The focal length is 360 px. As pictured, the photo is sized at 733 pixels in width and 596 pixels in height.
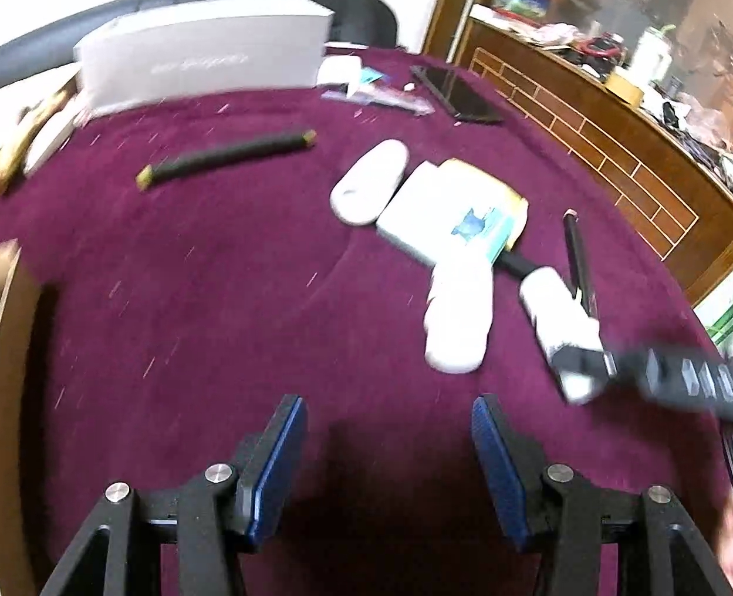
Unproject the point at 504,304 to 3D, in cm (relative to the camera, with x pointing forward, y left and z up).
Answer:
(22.2, -8.9, -0.4)

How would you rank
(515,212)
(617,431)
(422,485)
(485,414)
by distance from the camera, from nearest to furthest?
1. (485,414)
2. (422,485)
3. (617,431)
4. (515,212)

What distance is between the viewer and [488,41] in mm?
996

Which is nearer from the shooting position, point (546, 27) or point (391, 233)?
point (391, 233)

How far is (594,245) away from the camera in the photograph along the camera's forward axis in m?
0.293

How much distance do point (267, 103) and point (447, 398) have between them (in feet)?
1.120

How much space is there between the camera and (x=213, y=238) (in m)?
0.211

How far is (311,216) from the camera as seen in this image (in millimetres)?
237

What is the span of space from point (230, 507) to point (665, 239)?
100.4cm

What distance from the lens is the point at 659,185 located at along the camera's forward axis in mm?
639

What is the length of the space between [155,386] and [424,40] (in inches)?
67.75

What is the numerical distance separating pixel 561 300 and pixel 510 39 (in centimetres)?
116.9

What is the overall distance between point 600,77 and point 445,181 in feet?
3.005

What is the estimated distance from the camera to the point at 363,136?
0.323m

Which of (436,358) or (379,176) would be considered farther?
(379,176)

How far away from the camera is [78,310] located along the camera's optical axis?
0.527 ft

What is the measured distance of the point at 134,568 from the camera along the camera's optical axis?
0.045m

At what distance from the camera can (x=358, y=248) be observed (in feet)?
0.746

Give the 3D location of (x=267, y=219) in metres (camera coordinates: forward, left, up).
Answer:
(0.229, 0.065, 0.052)

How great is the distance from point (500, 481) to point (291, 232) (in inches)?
7.48

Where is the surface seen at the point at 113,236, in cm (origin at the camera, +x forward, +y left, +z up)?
(19.7, 17.1, 4.3)

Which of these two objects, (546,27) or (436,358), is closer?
(436,358)

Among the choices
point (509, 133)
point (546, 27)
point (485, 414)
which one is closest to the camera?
point (485, 414)
